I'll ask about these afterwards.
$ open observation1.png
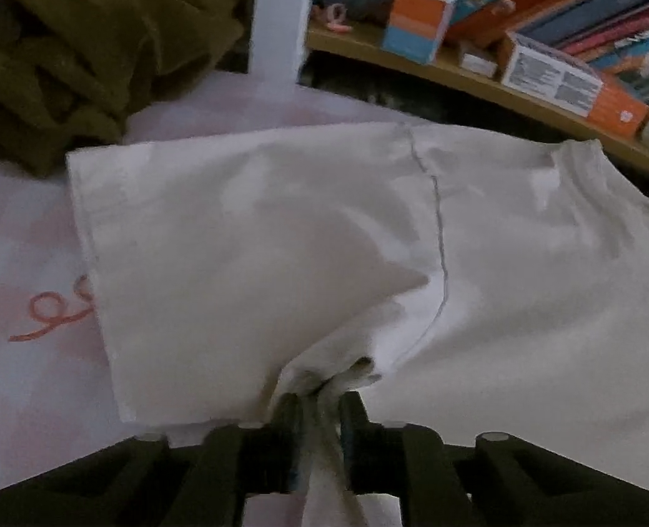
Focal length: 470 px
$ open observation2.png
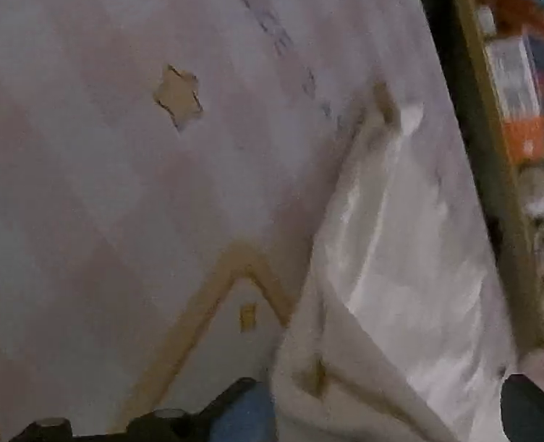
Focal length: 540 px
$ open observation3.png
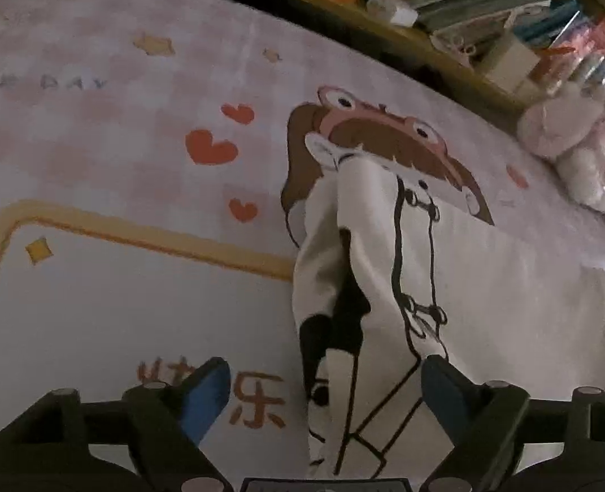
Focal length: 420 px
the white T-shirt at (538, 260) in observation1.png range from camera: 252 mm
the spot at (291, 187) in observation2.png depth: 261 mm
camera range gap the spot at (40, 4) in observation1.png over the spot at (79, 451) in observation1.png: 48 mm
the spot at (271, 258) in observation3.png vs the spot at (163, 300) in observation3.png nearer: the spot at (163, 300) in observation3.png
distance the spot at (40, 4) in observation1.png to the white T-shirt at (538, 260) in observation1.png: 312 mm
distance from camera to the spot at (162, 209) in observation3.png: 207 mm
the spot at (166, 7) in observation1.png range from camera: 252 mm
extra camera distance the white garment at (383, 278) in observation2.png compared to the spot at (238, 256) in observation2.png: 105 mm
